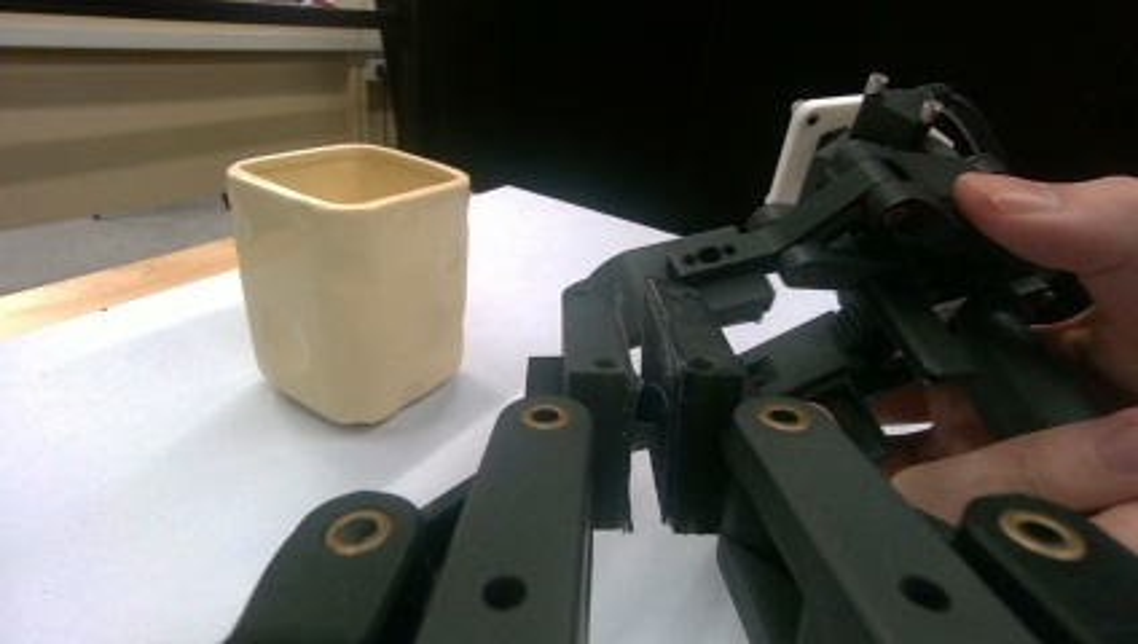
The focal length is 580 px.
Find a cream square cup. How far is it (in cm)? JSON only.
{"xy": [350, 210], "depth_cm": 21.6}
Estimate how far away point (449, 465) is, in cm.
25.8
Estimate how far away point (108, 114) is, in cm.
125.6
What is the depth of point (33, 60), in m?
1.131
